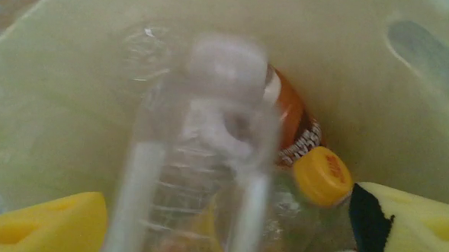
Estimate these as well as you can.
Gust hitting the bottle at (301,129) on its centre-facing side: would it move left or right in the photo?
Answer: right
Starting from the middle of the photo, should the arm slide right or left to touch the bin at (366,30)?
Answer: right
